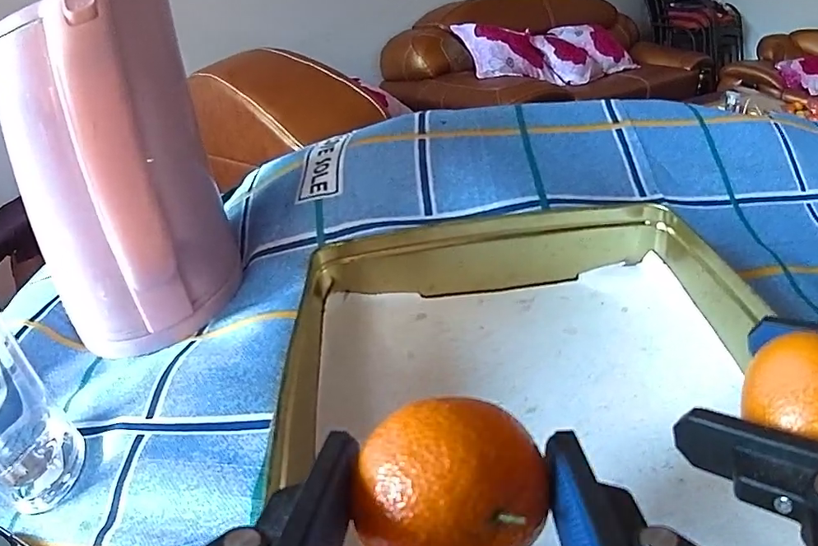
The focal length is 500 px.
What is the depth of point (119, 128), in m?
0.171
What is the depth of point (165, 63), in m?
0.230
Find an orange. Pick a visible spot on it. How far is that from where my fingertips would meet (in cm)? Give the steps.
Where the fingertips would meet: at (449, 448), depth ~ 13.1 cm
Orange: at (448, 480), depth ~ 9.4 cm
Ahead = object depth - fingertip depth = 9.4 - 13.1 = -3.7 cm
Right of the fingertips ~ 0.0 cm
Down from the fingertips ~ -0.3 cm
Straight-line distance = sqrt(ahead**2 + right**2 + down**2) = sqrt((-3.7)**2 + 0.0**2 + (-0.3)**2) = 3.7 cm
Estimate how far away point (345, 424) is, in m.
0.210
